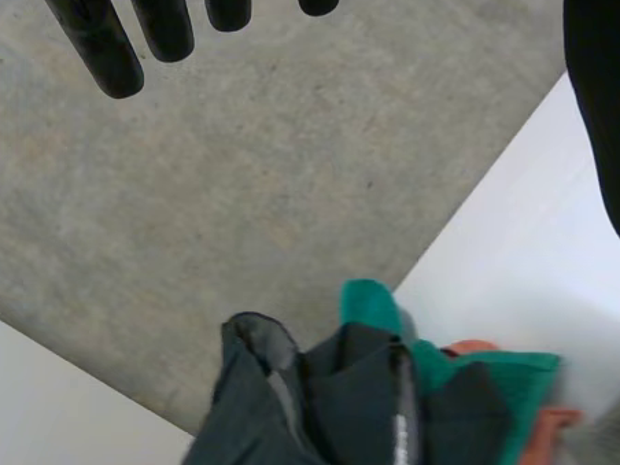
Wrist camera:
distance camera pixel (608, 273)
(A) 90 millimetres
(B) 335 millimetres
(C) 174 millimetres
(B)
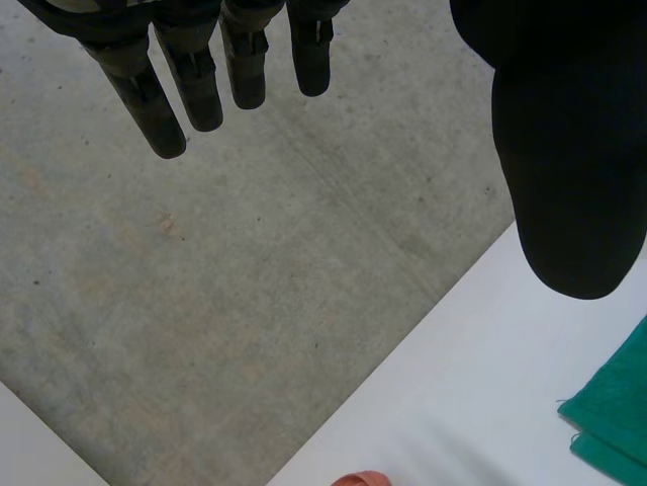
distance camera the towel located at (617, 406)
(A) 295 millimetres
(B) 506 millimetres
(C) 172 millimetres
(A)
